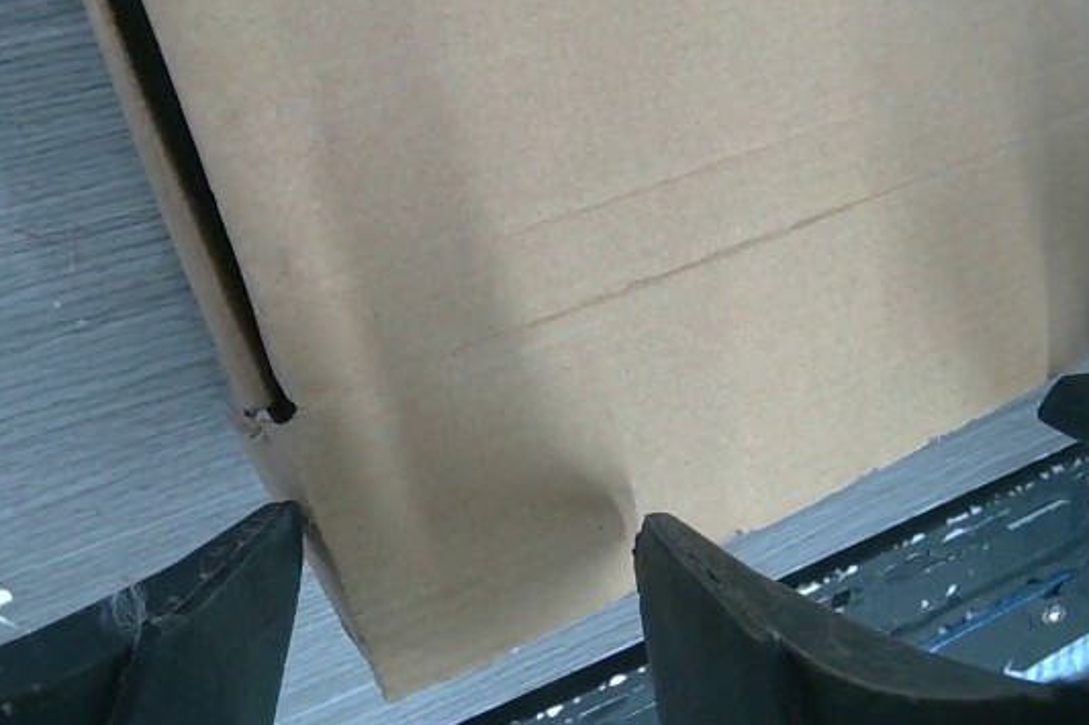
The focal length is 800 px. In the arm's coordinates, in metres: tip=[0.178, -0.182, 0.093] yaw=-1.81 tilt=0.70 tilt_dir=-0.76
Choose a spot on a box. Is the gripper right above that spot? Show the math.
Box: at (575, 233)
Going straight down, the gripper lands at: (461, 513)
Offset right in the picture ≈ 0.023 m
Offset up in the picture ≈ 0.050 m
Picture right, in the arm's axes = (cos(yaw), sin(yaw)) = (cos(-1.81), sin(-1.81)) = (-0.237, -0.972)
Picture up, in the arm's axes = (-sin(yaw), cos(yaw)) = (0.972, -0.237)
Move = offset right × picture right + offset up × picture up = 0.023 × (-0.237, -0.972) + 0.050 × (0.972, -0.237) = (0.043, -0.034) m
Goal = tip + move = (0.178, -0.182) + (0.043, -0.034) = (0.221, -0.216) m
Length of the move = √(0.043² + (-0.034)²) = 0.055 m
Lined up (within 0.02 m)? 0.055 ≥ 0.02, so no
